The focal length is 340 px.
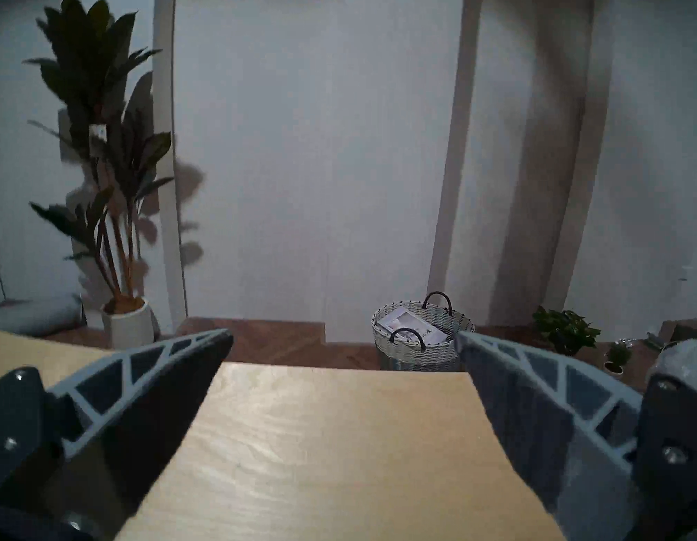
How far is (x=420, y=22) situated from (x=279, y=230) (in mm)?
1166

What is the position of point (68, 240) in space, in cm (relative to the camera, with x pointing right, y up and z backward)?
(-154.3, 14.6, -166.3)

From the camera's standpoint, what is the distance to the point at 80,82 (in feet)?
3.411

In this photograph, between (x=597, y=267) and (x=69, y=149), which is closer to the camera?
(x=69, y=149)

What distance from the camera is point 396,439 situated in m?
0.335

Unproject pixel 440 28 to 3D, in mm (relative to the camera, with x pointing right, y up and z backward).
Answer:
(390, 1005, -1259)

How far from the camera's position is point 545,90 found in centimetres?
154.9

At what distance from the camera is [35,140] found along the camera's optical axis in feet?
4.736

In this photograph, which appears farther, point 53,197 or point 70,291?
point 70,291

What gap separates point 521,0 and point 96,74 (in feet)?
6.365

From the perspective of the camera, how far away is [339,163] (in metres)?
1.456

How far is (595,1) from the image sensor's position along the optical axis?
1341 millimetres

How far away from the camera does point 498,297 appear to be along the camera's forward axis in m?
1.983

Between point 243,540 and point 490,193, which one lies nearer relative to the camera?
point 243,540

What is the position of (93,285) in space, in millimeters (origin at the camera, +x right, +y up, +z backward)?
(-1299, -92, -1590)

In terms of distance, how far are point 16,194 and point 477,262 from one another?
2.634 meters

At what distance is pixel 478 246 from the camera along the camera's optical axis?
185.0 centimetres

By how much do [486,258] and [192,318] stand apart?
1703 millimetres

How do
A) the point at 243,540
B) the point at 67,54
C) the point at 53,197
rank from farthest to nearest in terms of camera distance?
the point at 53,197
the point at 67,54
the point at 243,540

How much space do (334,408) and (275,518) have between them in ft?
0.427

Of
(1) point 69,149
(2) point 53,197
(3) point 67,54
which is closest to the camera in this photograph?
(3) point 67,54

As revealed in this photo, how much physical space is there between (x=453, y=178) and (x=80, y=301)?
206.9 cm

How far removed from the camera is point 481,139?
1630 millimetres
